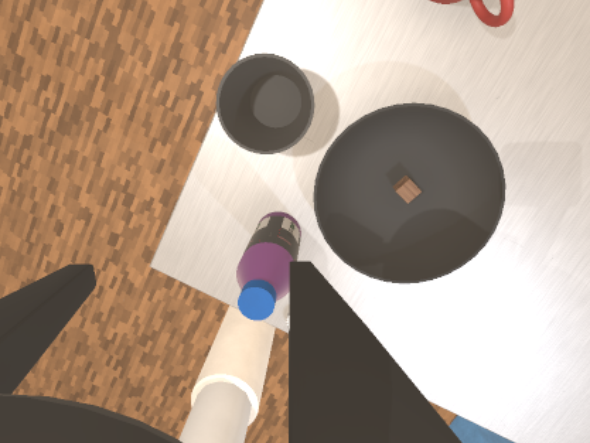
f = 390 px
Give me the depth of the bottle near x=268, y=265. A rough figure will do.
Somewhere near 34 cm.

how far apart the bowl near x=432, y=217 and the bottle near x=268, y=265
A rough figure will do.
I get 21 cm.

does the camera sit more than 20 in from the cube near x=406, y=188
no

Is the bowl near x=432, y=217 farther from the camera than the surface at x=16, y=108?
no

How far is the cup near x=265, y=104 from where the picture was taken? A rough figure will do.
The camera is 41 cm from the cup near x=265, y=104.

